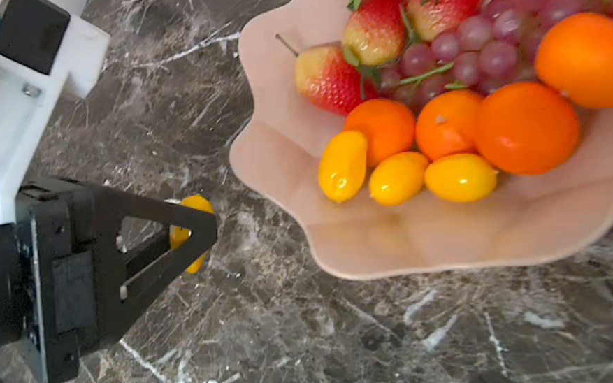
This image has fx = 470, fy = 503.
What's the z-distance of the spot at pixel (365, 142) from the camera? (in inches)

10.8

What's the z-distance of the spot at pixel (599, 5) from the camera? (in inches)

9.0

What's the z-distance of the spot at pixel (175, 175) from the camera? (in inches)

16.6

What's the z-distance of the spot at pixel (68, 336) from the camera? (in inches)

6.8

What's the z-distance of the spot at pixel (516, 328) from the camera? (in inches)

10.1

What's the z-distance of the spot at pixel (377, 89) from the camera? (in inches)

12.4

